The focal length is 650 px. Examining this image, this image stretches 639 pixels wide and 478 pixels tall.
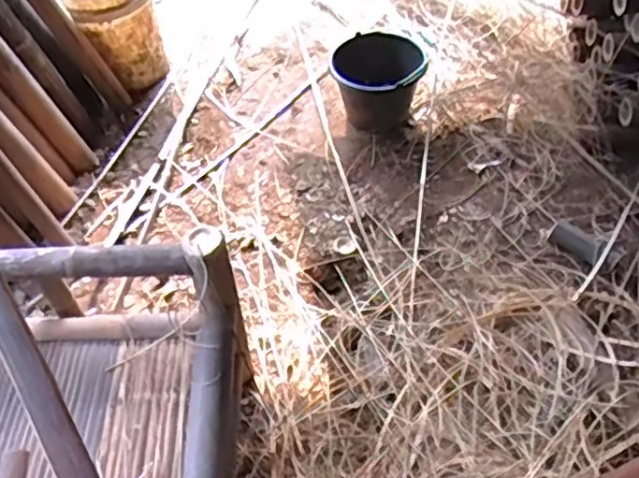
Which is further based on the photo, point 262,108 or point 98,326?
point 262,108

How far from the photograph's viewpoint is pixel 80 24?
1.81 m

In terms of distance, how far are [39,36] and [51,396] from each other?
5.504ft

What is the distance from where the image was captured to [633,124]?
1.67 meters

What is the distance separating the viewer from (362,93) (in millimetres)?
1814

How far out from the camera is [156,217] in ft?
5.74

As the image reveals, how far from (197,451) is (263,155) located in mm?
1019

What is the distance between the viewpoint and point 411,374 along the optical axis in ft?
4.71

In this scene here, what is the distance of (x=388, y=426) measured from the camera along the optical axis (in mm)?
1357

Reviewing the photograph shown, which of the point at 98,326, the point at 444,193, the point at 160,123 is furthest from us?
the point at 160,123

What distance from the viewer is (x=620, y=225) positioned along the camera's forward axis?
165.4 centimetres

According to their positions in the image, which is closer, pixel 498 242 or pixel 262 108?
pixel 498 242

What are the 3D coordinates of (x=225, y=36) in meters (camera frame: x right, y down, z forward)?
(-0.315, -0.676, 2.171)

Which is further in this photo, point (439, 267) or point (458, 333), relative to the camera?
point (439, 267)

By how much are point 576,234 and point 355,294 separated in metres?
0.58

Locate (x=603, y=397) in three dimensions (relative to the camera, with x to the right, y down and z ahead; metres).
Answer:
(0.604, 0.336, 1.365)

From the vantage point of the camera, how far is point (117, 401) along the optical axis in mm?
1118

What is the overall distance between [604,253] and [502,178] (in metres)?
0.34

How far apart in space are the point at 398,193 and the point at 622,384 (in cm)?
73.0

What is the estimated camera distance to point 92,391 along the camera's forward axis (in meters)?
1.13

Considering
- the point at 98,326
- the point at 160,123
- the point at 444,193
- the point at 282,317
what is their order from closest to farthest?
the point at 98,326 < the point at 282,317 < the point at 444,193 < the point at 160,123

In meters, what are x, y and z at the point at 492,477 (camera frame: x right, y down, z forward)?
(0.340, 0.469, 1.263)

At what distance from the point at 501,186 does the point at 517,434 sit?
28.31 inches
